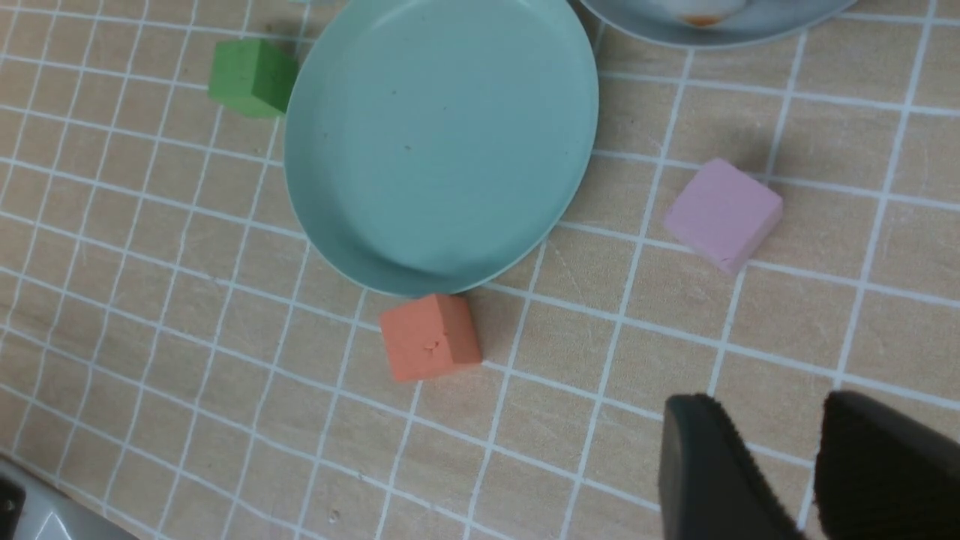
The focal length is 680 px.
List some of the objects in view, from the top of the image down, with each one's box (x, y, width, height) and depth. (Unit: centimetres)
light green plate: [285, 0, 313, 297], 38.2 cm
green cube: [208, 38, 90, 80], 39.6 cm
purple cube: [664, 158, 118, 116], 28.6 cm
orange cube: [380, 294, 102, 88], 33.0 cm

